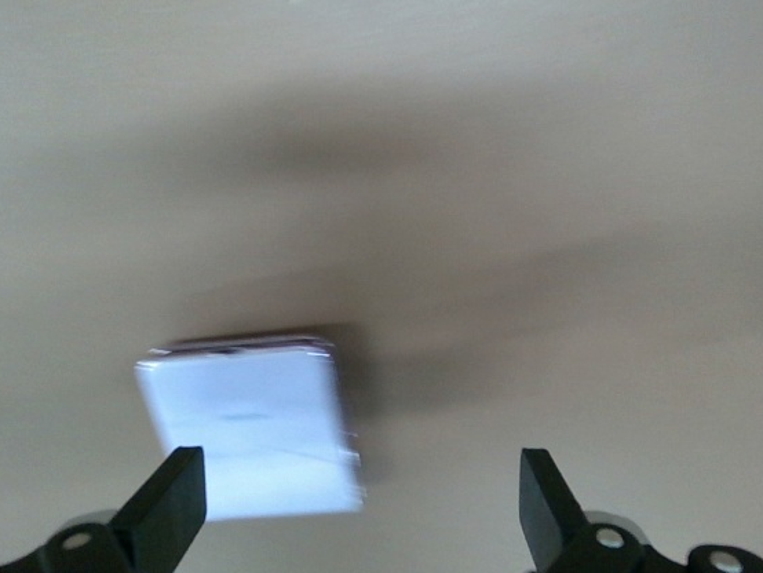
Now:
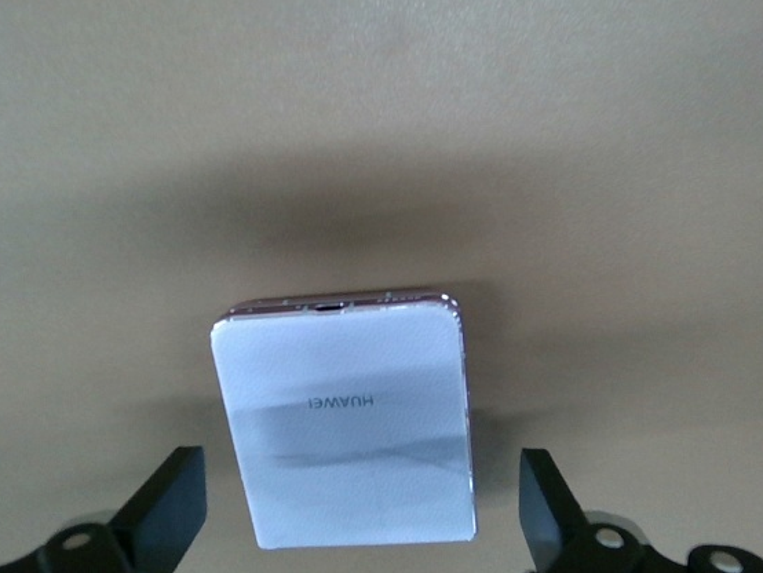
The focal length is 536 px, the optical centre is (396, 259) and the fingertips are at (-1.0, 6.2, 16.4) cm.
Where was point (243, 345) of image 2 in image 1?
[166, 378]
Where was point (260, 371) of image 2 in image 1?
[181, 397]
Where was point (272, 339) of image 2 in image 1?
[188, 375]
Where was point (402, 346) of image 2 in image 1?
[282, 378]
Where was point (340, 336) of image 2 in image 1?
[237, 372]
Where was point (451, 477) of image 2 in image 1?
[327, 466]
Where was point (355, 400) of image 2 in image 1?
[251, 416]
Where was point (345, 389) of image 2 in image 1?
[243, 408]
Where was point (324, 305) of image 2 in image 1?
[225, 348]
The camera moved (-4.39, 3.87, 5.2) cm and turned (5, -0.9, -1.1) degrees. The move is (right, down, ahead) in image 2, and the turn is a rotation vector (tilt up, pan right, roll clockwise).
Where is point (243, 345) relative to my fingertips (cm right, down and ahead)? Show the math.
Match in image 1: (166, 378)
Lens distortion: small
Without the rotation = (166, 378) rotated by (-5, 0.9, 1.1) degrees = (168, 423)
Shift in y = 423 − 345 = 78 px
Pixels from centre = 423 − 259 = 164 px
Depth = (focal length × move down − pixels from centre × move ahead) / shift = (536 × 3.87 − 164 × 5.2) / 78 = (2074.32 − 852.8) / 78 = 1221.52 / 78 = 15.7 cm
Right of the camera = (x − centre x) × depth / focal length = (243 − 396) × 15.7 / 536 = -4.5 cm
Down from the camera = (y − centre y) × depth / focal length = (345 − 259) × 15.7 / 536 = 2.5 cm
Offset = (right, down, depth) − fingertips = (-4.5, 2.5, 15.7) − (-1.0, 6.2, 16.4) = (-3.5, -3.7, -0.7) cm
Between the fingers? no
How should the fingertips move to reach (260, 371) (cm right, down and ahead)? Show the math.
Match in image 1: (181, 397)
Lens distortion: small
Without the rotation = (181, 397) rotated by (-5, 0.9, 1.1) degrees = (182, 443)
Shift in x = 182 − 260 = -78 px
Pixels from centre = 182 − 396 = -214 px
Depth = (focal length × move right − pixels from centre × move ahead) / shift = (536 × (-4.39) − (-214) × 5.2) / (-78) = (-2353.04 − (-1112.8)) / (-78) = -1240.24 / (-78) = 15.9 cm
Right of the camera = (x − centre x) × depth / focal length = (260 − 396) × 15.9 / 536 = -4.0 cm
Down from the camera = (y − centre y) × depth / focal length = (371 − 259) × 15.9 / 536 = 3.3 cm
Offset = (right, down, depth) − fingertips = (-4.0, 3.3, 15.9) − (-1.0, 6.2, 16.4) = (-3.0, -2.9, -0.5) cm
Between the fingers? no
